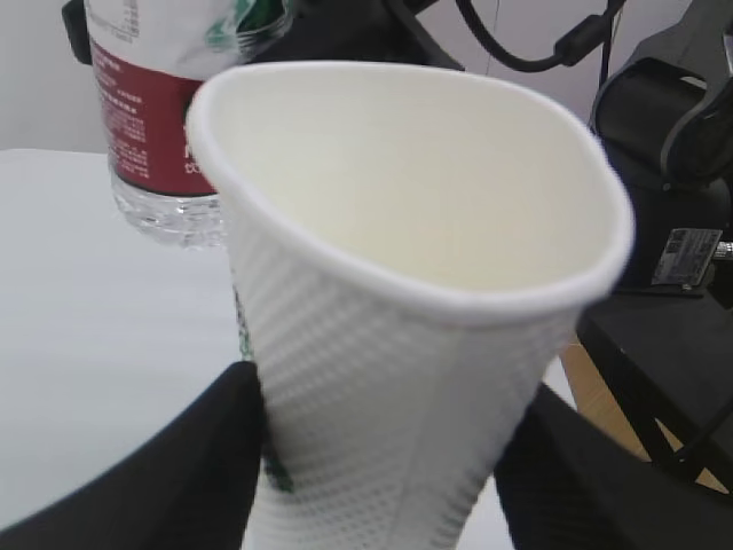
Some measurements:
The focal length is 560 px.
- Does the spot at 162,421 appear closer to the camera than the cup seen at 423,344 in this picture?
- no
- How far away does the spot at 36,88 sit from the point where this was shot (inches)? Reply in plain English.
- The spot at 36,88 sits about 27.5 inches away.
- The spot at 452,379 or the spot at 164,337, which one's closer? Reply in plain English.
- The spot at 452,379 is in front.
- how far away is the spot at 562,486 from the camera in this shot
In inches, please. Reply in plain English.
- Maybe 3.2 inches.
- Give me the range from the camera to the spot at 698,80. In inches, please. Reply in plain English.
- I'd say 15.0 inches.
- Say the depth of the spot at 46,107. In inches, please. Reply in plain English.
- That's 28.2 inches.
